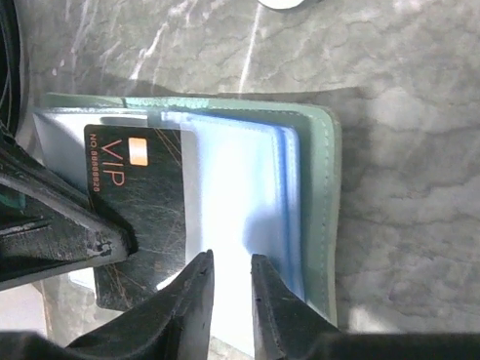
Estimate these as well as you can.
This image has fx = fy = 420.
| range to the dark card from gripper tips | 6.3 centimetres. |
